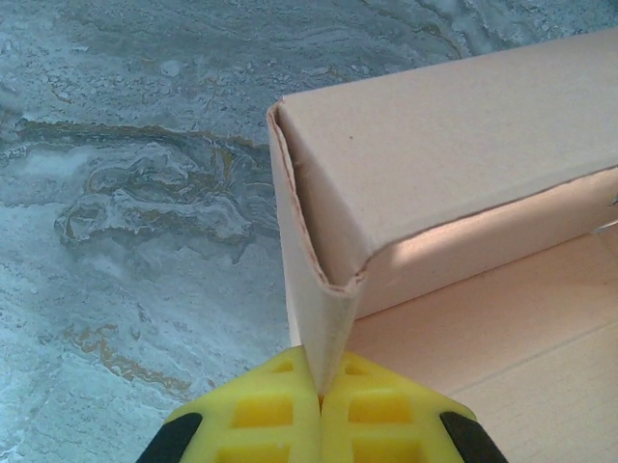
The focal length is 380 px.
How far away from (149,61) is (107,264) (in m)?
0.116

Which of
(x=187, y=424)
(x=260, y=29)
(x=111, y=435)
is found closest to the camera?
(x=187, y=424)

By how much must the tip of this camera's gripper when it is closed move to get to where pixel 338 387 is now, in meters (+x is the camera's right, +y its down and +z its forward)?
(0.003, -0.006, -0.021)

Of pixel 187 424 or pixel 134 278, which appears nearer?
pixel 187 424

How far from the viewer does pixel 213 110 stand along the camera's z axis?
0.210 m

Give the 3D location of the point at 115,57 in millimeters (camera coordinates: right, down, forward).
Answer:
(-113, -100, 213)

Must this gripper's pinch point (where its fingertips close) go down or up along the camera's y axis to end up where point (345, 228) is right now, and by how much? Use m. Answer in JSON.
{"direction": "up", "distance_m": 0.036}

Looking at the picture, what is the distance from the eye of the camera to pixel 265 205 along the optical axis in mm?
203

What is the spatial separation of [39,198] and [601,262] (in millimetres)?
280

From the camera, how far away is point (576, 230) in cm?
16.1

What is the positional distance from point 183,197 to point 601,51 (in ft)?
0.596

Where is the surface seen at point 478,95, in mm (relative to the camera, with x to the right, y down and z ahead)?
(30, -25, 69)

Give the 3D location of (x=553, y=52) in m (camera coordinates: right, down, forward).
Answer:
(0.051, -0.038, 0.079)

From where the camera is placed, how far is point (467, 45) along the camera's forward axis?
214mm

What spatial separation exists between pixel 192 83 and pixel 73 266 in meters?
0.119

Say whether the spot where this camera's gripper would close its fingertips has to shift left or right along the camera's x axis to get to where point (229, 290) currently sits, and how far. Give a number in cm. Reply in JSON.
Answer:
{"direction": "left", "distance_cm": 4.5}

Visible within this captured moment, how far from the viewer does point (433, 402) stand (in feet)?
0.215

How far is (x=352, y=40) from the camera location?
215mm

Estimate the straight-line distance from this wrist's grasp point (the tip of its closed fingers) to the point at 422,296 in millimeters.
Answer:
74

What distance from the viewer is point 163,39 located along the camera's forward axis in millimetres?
215

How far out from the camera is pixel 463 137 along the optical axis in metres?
0.062

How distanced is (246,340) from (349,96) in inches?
6.12

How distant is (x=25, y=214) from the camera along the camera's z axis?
0.203 m

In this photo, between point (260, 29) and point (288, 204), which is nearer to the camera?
point (288, 204)

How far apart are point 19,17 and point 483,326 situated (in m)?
0.293

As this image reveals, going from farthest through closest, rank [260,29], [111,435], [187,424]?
[260,29]
[111,435]
[187,424]

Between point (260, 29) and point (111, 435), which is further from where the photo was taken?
point (260, 29)
